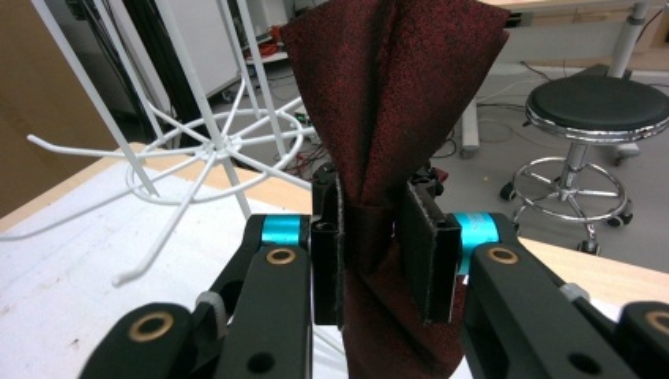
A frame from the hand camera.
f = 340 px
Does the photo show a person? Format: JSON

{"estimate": false}

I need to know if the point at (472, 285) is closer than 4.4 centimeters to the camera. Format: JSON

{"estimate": false}

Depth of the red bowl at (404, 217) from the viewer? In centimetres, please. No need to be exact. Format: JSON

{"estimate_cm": null}

